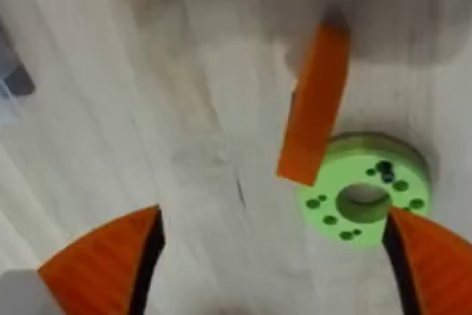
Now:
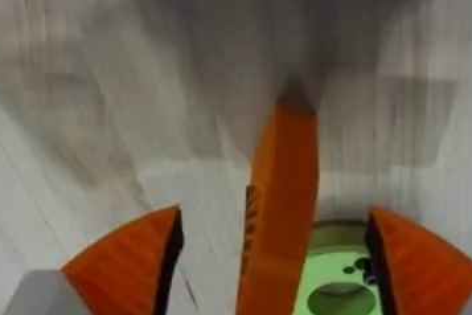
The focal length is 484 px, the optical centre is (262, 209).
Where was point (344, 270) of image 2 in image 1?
[367, 172]
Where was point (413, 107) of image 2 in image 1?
[430, 32]
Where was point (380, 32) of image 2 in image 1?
out of view
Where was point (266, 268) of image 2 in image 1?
[300, 134]
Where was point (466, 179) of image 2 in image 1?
out of view
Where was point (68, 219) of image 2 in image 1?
[150, 118]
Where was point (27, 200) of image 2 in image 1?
[120, 100]
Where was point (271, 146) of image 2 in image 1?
[313, 52]
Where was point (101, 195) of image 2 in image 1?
[177, 98]
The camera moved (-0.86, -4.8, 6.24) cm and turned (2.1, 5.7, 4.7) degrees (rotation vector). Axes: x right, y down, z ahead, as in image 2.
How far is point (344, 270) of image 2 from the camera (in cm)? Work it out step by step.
In image 1: (367, 172)
Lens distortion: small
Corrected for the turn = (367, 172) rotated by (-2.1, -5.7, -4.7) degrees = (315, 184)
Disparity in y = 184 - 270 = -86 px
Pixels from centre = 184 - 209 = -25 px
Depth = (focal length × move down - pixels from centre × move ahead) / disparity = (484 × (-4.8) - (-25) × 6.24) / (-86) = (-2323.2 - (-156)) / (-86) = -2167.2 / (-86) = 25.2 cm
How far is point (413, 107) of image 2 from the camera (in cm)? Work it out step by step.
In image 1: (430, 32)
Lens distortion: small
Corrected for the turn = (430, 32) rotated by (-2.1, -5.7, -4.7) degrees = (362, 46)
Disparity in y = 46 - 107 = -61 px
Pixels from centre = 46 - 209 = -163 px
Depth = (focal length × move down - pixels from centre × move ahead) / disparity = (484 × (-4.8) - (-163) × 6.24) / (-61) = (-2323.2 - (-1017.12)) / (-61) = -1306.08 / (-61) = 21.4 cm
